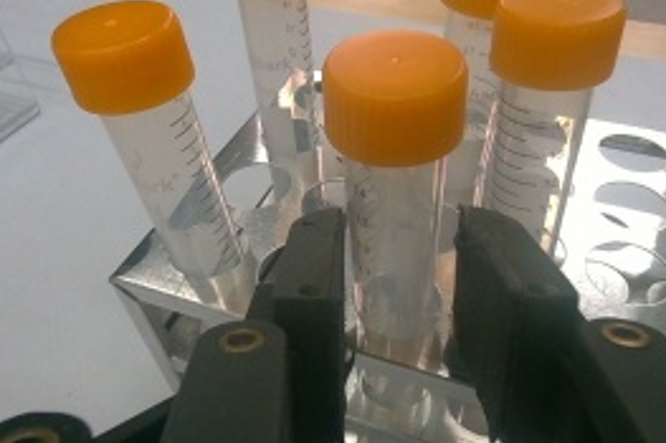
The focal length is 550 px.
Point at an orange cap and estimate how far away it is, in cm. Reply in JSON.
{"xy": [122, 51], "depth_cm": 8.5}
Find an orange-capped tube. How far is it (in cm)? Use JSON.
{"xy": [393, 82], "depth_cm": 6.7}
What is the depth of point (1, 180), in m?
0.266
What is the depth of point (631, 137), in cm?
15.8
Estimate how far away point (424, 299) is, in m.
0.093
